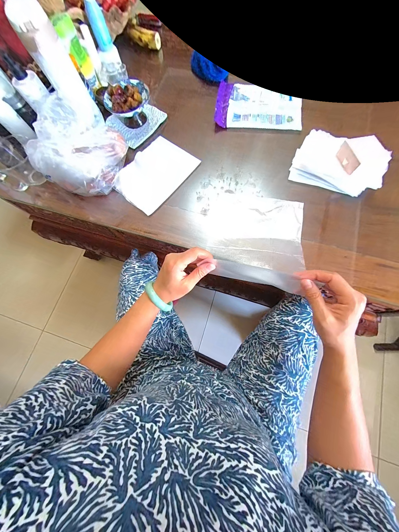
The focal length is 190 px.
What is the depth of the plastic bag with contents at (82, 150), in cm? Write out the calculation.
Opposite edges: (34, 124), (116, 178)
Physical size ≈ 22.2 cm
Apparent size = √((116 − 34)² + (178 − 124)²) = 98 px
Depth = focal length × physical size / apparent size = 190 × 22.2 / 98 = 43.0 cm
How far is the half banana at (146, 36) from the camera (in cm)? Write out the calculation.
Opposite edges: (126, 32), (161, 43)
Physical size ≈ 11.4 cm
Apparent size = √((161 − 126)² + (43 − 32)²) = 37 px
Depth = focal length × physical size / apparent size = 190 × 11.4 / 37 = 58.5 cm
